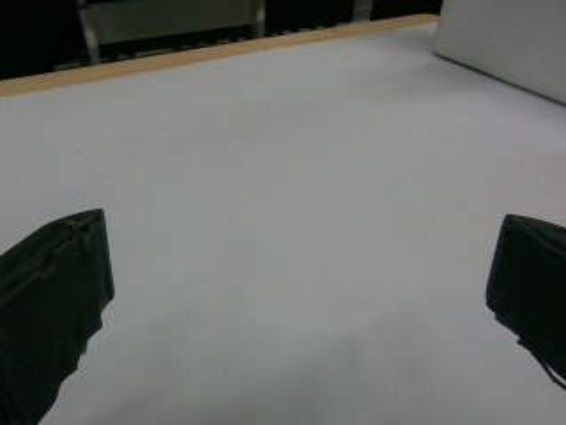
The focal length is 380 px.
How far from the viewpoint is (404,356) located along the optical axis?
0.17 meters

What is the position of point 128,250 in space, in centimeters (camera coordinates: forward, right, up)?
(19.9, -8.2, -2.0)

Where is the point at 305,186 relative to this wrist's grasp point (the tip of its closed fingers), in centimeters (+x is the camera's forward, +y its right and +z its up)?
(13.8, 1.0, 2.3)

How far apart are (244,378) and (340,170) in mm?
159

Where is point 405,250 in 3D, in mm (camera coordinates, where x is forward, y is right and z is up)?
(213, 67, -21)

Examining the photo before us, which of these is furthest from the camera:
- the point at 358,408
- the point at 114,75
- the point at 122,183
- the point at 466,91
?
the point at 114,75

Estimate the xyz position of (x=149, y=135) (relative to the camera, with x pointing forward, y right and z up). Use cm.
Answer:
(28.8, -10.3, 5.9)

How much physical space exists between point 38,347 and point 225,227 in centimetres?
15.8

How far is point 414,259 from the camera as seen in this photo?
20.9 cm

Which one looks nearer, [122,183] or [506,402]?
[506,402]

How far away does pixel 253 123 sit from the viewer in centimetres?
31.1

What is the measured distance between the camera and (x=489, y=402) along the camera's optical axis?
0.503ft

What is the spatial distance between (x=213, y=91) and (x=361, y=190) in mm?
183

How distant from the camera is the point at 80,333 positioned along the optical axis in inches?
2.88

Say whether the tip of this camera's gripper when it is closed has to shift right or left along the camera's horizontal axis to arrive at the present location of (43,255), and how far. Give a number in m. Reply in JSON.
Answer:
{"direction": "left", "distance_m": 0.046}

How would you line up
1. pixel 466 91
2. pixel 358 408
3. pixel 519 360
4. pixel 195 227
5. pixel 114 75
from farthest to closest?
pixel 114 75 → pixel 466 91 → pixel 195 227 → pixel 519 360 → pixel 358 408

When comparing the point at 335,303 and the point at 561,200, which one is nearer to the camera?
the point at 335,303

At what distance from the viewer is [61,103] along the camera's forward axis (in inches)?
12.55

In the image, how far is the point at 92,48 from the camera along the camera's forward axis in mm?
1462

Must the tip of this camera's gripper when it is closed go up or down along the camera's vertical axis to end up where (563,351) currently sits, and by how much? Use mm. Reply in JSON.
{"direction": "down", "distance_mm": 20}

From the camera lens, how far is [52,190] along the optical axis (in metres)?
0.23

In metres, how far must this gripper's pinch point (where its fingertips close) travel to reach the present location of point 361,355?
0.08

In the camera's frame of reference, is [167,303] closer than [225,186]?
Yes

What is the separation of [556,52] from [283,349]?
37.1 centimetres

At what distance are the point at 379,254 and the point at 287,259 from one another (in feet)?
0.17

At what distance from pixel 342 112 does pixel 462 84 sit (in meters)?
0.15

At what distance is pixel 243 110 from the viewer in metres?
0.33
